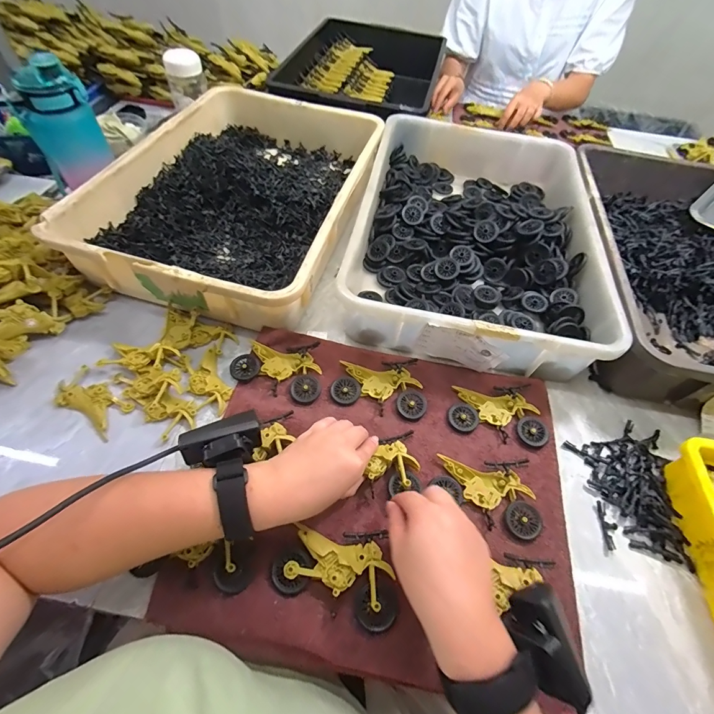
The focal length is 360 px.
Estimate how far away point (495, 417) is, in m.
0.45
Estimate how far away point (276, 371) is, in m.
0.46
